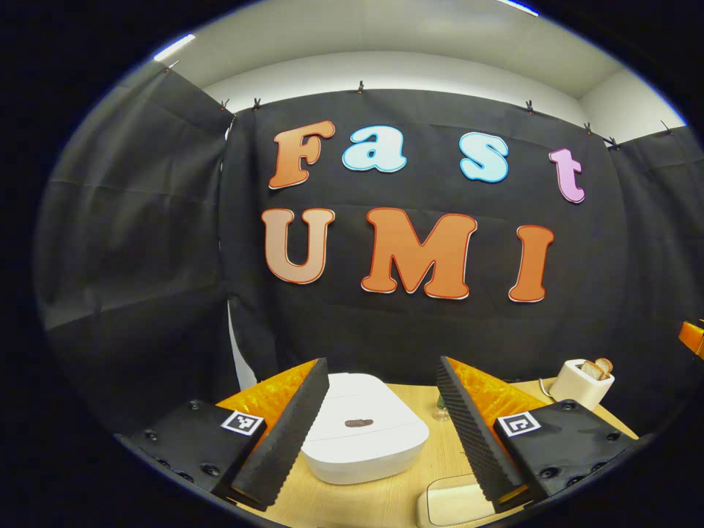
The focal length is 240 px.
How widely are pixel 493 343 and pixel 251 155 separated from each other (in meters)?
1.31

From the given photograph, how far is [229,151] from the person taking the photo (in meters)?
0.89

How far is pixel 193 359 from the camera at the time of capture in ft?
2.41

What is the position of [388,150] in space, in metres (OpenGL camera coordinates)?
(0.116, 0.451, -0.726)

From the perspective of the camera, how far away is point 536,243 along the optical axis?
0.61 metres

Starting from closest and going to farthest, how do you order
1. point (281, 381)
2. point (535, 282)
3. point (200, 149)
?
point (281, 381), point (535, 282), point (200, 149)

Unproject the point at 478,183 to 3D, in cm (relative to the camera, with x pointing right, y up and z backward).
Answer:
(41.4, 31.1, -66.0)

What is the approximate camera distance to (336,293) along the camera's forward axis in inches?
31.29

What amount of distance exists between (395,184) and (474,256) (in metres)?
0.37

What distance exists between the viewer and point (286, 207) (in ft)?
2.68

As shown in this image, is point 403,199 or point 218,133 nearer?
point 403,199

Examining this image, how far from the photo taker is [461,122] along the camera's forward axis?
2.178 feet

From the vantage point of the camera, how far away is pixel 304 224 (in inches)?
32.43

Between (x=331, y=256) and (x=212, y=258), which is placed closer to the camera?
(x=331, y=256)

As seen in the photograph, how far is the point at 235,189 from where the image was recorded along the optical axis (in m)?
0.90

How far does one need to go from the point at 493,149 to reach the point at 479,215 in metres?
0.31

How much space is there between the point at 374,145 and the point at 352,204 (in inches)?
10.51

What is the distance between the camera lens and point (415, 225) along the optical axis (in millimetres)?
710

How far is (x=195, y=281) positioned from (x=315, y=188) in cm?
62.9

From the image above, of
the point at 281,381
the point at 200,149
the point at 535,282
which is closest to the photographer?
the point at 281,381

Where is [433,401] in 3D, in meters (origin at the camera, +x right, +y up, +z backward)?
(0.253, -0.520, -0.618)

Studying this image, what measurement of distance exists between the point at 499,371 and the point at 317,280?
0.78 m

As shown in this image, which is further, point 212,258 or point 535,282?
point 212,258
